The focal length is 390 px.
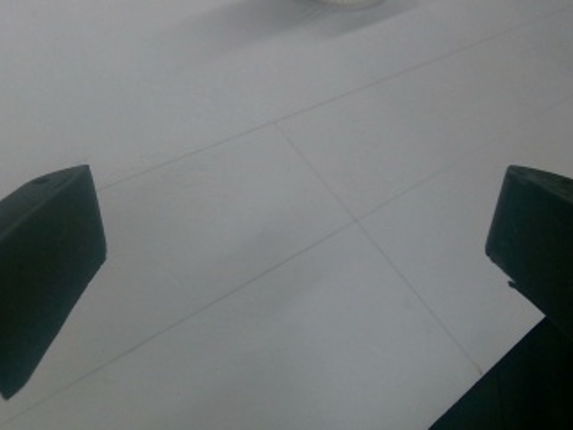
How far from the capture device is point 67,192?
0.072 m

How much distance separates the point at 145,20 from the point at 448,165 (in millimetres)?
263

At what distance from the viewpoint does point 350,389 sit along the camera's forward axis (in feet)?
0.634

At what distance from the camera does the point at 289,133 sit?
0.275 m

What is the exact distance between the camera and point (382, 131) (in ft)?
0.963

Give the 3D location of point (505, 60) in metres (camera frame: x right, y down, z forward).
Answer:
(0.207, -0.147, 0.374)

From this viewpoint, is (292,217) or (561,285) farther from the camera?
(292,217)

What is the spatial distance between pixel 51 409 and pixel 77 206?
13.8 centimetres

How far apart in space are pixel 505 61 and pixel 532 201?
363mm

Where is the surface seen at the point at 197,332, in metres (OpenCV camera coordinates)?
(-0.045, 0.059, 0.193)

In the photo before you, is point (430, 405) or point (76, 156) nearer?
point (430, 405)

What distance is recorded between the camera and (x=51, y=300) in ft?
0.221

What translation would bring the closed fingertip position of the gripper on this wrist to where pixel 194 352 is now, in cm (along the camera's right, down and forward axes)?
(-4.5, 7.1, 8.0)

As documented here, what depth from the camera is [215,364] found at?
0.613 ft

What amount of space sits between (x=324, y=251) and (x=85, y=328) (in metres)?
0.133

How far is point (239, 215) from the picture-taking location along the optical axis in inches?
9.15

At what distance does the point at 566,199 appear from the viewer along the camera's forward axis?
0.072 m

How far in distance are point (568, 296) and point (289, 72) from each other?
0.896 ft

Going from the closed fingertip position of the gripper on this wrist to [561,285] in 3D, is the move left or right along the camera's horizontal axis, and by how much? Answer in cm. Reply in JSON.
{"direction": "right", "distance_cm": 5.1}

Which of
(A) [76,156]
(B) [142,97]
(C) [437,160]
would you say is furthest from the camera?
(C) [437,160]

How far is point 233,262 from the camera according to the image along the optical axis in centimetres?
21.6

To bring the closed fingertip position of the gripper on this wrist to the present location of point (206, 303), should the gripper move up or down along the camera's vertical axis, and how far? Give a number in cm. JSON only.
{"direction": "down", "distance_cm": 5.1}

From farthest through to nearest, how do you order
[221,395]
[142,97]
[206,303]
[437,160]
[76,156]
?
[437,160]
[142,97]
[76,156]
[206,303]
[221,395]

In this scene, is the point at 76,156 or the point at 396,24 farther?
the point at 396,24

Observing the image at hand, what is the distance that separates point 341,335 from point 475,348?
0.077 meters

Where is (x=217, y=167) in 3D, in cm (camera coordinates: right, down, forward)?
(-4.4, -3.0, 24.8)

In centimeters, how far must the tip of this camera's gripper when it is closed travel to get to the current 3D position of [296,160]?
15.9
